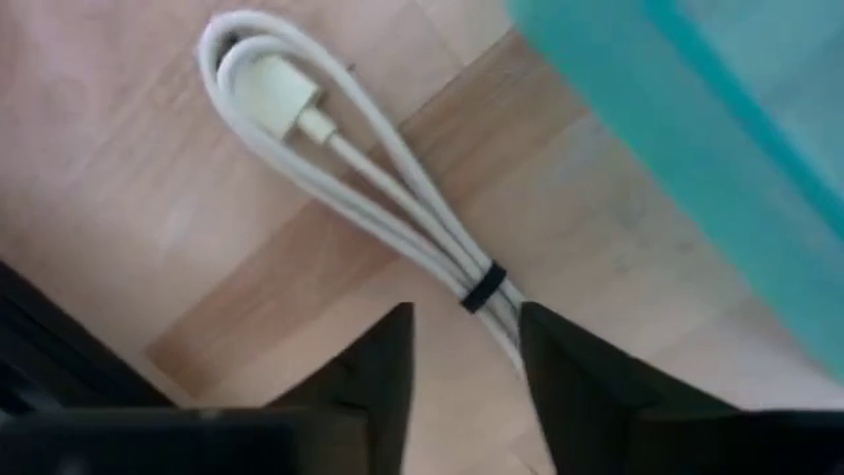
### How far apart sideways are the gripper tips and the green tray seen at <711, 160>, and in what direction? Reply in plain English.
The horizontal offset in the image from the tool tip to the green tray seen at <711, 160> is 65 millimetres right.

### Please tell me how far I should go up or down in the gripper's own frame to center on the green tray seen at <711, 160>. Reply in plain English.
The up/down move of the end effector in its own frame that lines it up with the green tray seen at <711, 160> is 37 millimetres up.

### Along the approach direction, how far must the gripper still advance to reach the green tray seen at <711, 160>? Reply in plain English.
To be level with the green tray seen at <711, 160>, the gripper must still advance 16 millimetres.

